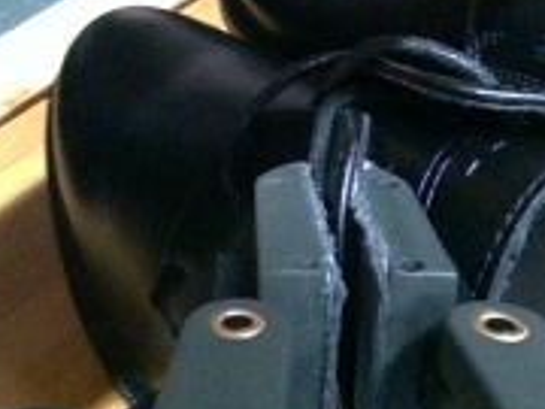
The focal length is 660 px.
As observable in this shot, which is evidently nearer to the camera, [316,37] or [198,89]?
[198,89]

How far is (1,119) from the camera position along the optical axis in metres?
0.280

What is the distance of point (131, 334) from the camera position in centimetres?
17.7

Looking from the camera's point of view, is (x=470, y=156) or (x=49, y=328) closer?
(x=470, y=156)

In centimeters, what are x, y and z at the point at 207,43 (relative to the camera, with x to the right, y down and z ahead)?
(-2.0, -4.9, 19.7)

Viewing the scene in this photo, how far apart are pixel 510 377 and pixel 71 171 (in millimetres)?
158

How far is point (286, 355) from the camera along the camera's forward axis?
0.216ft

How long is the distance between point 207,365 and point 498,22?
12.9 centimetres

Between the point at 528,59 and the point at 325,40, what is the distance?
81mm

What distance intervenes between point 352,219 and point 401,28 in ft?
0.405

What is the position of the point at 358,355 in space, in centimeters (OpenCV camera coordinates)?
(1.1, 1.9, 8.3)

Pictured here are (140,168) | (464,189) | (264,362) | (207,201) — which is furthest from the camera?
(140,168)

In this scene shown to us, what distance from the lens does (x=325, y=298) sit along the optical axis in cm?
7.8

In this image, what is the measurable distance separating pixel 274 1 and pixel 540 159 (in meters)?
0.153

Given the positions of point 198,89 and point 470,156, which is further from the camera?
point 198,89

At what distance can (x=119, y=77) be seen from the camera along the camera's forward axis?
7.75 inches

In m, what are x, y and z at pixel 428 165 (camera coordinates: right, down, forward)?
(0.025, -0.006, 0.108)

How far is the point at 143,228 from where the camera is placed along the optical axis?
0.549 ft

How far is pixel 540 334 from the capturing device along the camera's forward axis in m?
0.070

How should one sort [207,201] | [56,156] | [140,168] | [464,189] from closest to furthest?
[464,189] < [207,201] < [140,168] < [56,156]

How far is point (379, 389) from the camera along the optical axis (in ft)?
0.263

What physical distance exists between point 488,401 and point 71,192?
157mm

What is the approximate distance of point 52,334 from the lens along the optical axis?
214mm
